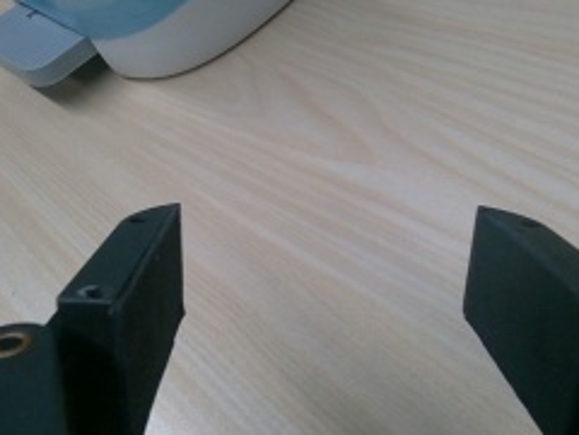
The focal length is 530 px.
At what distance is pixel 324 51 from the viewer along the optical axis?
0.246 meters

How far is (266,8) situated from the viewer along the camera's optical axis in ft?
0.840

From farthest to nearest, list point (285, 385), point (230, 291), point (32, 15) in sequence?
1. point (32, 15)
2. point (230, 291)
3. point (285, 385)

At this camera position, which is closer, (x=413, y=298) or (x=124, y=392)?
(x=124, y=392)

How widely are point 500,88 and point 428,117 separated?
3.2 cm

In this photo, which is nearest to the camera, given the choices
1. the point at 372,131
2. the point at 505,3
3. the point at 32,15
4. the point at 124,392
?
the point at 124,392

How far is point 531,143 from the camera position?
19.4 cm

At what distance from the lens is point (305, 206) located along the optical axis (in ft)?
0.651

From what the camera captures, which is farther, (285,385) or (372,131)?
(372,131)

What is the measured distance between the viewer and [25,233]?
0.724 ft

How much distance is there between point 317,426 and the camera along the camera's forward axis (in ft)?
0.508

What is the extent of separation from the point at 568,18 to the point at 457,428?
0.180 m

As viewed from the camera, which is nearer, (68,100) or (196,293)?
(196,293)

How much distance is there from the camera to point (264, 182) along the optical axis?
0.210 m

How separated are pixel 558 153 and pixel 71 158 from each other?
0.672 feet

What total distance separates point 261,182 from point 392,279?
66mm

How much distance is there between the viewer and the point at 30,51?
0.243 meters

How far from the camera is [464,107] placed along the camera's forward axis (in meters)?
0.210

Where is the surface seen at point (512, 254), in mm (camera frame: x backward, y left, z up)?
(-87, -37, -6)

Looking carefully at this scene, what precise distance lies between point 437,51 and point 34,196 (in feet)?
0.625

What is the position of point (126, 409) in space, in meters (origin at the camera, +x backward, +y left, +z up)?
(-0.072, 0.022, -0.026)

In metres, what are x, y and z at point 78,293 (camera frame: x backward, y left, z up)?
(-0.070, 0.028, -0.010)

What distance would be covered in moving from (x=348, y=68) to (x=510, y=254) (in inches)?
6.48
